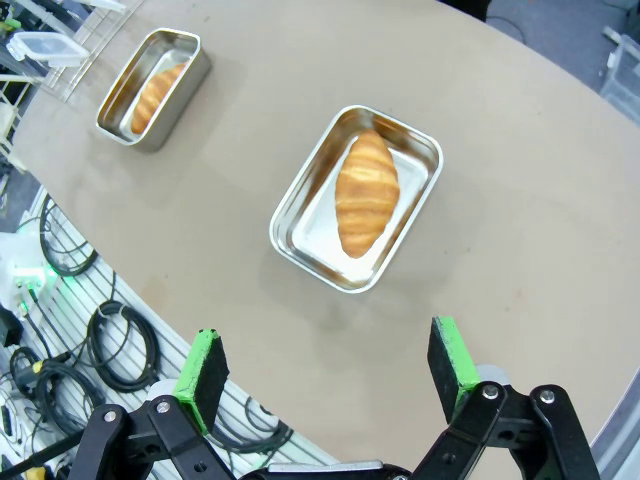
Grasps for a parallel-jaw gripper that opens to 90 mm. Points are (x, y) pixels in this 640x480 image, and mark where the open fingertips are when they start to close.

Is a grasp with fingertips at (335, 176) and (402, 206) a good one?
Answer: Yes

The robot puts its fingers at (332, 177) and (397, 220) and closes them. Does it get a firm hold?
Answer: Yes

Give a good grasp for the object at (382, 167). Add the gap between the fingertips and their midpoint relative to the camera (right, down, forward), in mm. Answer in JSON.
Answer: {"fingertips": [[327, 192], [406, 181]], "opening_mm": 89, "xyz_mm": [52, -68, 400]}

